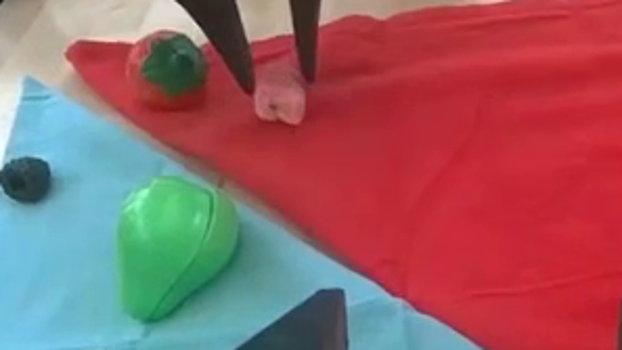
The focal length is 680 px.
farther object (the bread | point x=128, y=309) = Can't see any bread
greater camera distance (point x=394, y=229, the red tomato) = The red tomato
